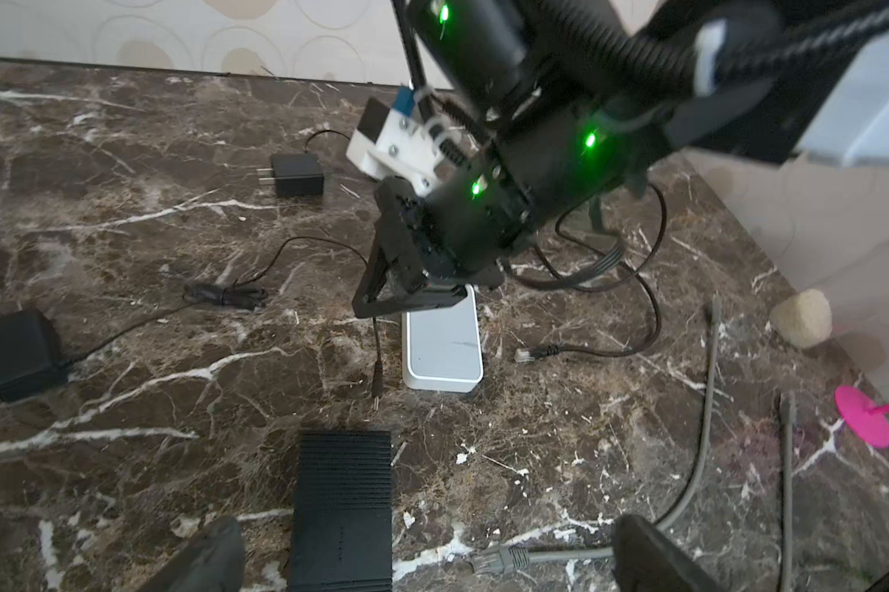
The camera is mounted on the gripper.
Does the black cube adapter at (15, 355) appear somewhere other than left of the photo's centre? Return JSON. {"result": "no"}
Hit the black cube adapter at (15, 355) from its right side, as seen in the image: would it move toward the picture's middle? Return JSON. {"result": "no"}
